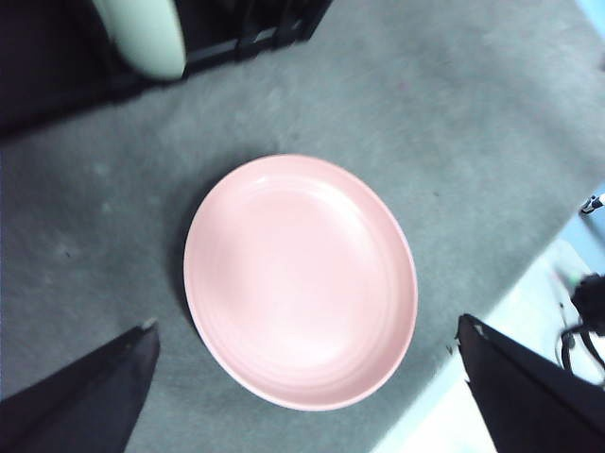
<question>How far must I push the gripper forward so the fingertips line up with the black rack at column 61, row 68?</question>
<answer>25.5 centimeters.</answer>
<question>how much left or right till im lined up with the pink plate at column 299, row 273</question>
<answer>1.0 centimeters to the left.</answer>
<question>camera view, up or down, to get the fingers pointed at the black rack</question>
<answer>Up.</answer>
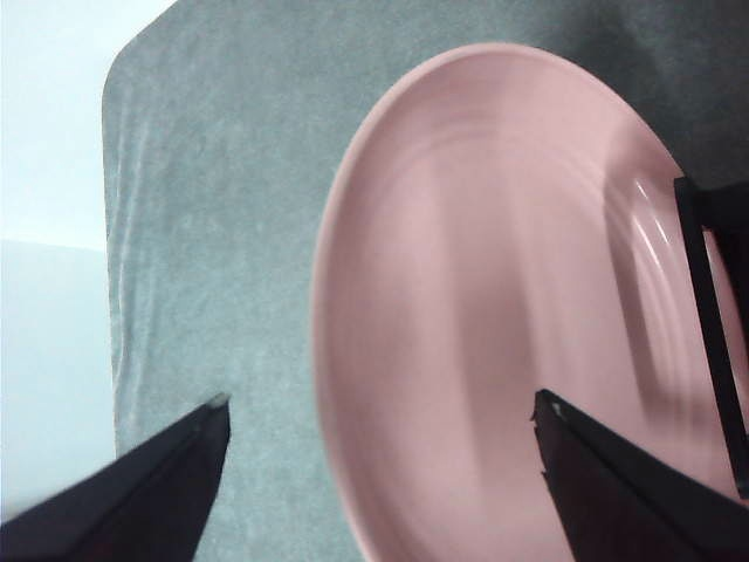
<question>How far must I push the gripper forward so the fingertips line up with the pink plate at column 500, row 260?</question>
<answer>9.5 centimeters.</answer>
<question>how much left or right till im lined up with the pink plate</question>
<answer>4.5 centimeters to the right.</answer>
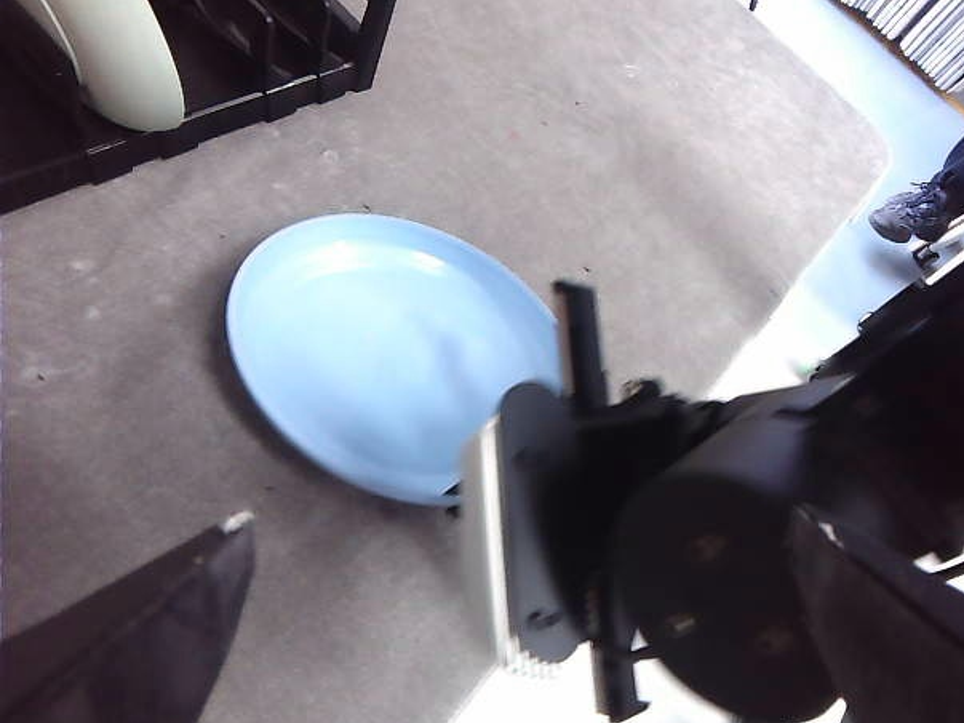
<question>How far must I push the gripper forward so the fingertips line up with the black rack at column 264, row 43?</question>
<answer>38.3 centimeters.</answer>
<question>how much left or right till im lined up with the blue plate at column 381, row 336</question>
<answer>8.6 centimeters to the left.</answer>
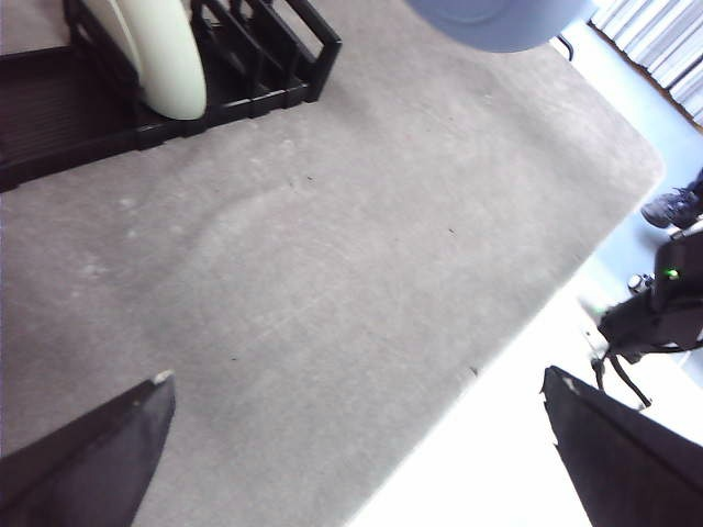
<question>How far must I push the gripper forward so the fingertips line up with the black rack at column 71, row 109?</question>
<answer>34.1 centimeters.</answer>
<question>how much left or right till im lined up with the black rack</question>
<answer>24.6 centimeters to the left.</answer>
